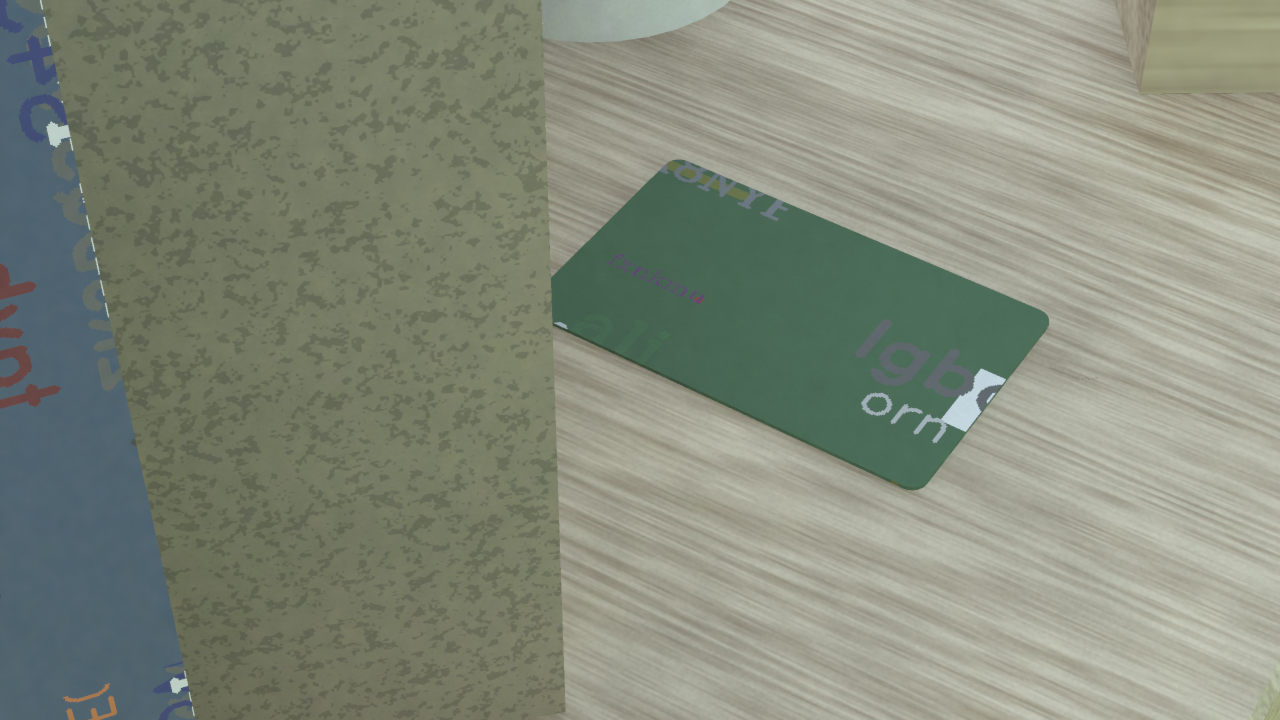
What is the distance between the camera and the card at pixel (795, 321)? I'd say 17.8 inches.
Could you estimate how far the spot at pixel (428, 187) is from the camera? 12.0 inches, roughly.
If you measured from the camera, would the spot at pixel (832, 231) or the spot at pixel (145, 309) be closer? Looks like the spot at pixel (145, 309).
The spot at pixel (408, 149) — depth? It's about 11.8 inches away.
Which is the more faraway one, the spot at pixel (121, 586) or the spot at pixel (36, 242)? The farther one is the spot at pixel (121, 586).
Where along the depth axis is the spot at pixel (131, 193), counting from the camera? Somewhere near 11.6 inches.
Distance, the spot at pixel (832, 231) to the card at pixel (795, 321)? roughly 1.1 inches
